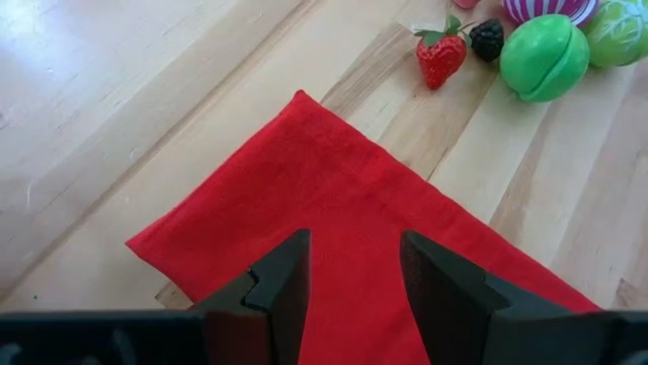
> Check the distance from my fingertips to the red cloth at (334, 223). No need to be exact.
0.08 meters.
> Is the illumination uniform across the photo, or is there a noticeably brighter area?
The illumination is not uniform, as there is a bright, bluish-white glare in the upper left corner.
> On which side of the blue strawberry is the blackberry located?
The strawberry is red rather than blue, and the blackberry is to its right.
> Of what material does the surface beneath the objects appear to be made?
Light-coloured wood
